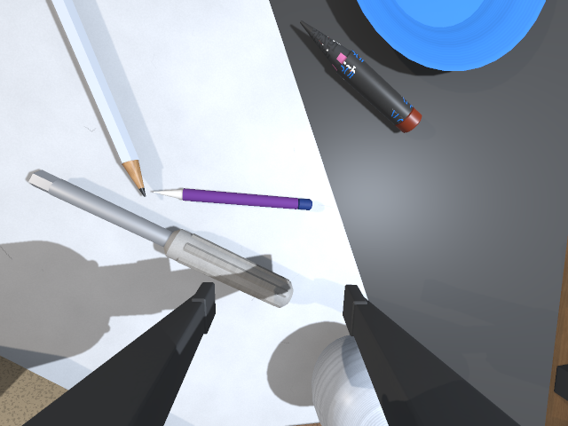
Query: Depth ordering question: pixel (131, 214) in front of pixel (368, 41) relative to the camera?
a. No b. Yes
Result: b. Yes
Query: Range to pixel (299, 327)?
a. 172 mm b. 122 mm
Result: a. 172 mm
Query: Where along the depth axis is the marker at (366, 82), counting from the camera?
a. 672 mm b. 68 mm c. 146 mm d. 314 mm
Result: c. 146 mm
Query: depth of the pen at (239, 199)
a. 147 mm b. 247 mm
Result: a. 147 mm
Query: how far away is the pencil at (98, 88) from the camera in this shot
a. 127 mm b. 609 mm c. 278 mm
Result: a. 127 mm
